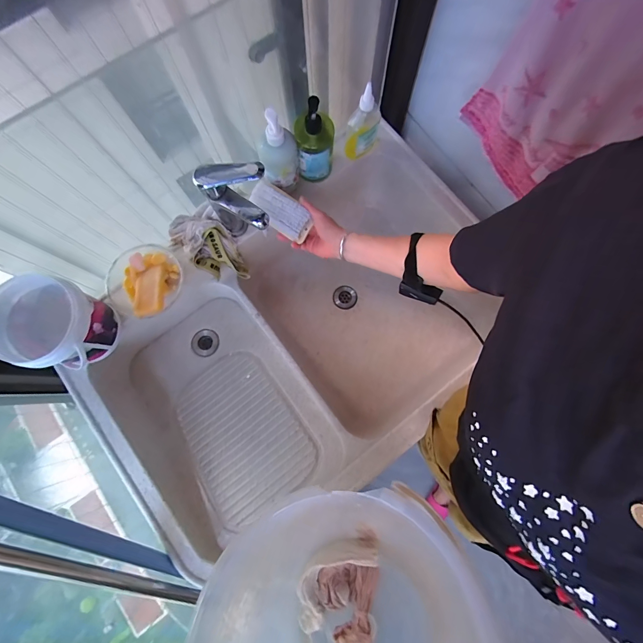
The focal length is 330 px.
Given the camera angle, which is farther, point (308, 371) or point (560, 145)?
point (308, 371)

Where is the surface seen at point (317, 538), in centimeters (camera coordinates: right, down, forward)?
(-0.6, 37.6, 55.9)

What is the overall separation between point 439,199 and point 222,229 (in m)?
0.451

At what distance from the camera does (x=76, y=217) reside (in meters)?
0.737

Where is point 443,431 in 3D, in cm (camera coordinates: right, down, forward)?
(19.9, 18.0, 52.5)

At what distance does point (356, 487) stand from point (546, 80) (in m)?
0.682

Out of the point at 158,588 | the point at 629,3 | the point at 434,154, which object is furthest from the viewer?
the point at 434,154

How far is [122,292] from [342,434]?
50.7cm

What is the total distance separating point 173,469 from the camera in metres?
0.651

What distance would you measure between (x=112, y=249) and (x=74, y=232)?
0.089 m

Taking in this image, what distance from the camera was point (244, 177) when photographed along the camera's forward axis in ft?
1.795

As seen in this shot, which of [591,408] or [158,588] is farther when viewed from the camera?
[158,588]

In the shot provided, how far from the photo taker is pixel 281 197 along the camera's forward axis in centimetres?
62.7

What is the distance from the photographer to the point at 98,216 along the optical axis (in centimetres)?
76.5

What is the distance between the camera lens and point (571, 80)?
41.2 cm

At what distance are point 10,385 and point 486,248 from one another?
2.723 feet

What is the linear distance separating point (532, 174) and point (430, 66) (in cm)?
29.6

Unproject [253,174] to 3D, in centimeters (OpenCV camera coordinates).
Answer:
(-11.0, -23.9, 54.6)

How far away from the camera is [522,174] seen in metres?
0.557

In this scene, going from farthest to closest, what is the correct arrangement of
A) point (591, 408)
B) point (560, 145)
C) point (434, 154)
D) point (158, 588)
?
point (434, 154) → point (158, 588) → point (560, 145) → point (591, 408)

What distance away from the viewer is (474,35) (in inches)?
21.63

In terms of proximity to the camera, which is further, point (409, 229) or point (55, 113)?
point (409, 229)

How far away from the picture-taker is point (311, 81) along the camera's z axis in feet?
2.686
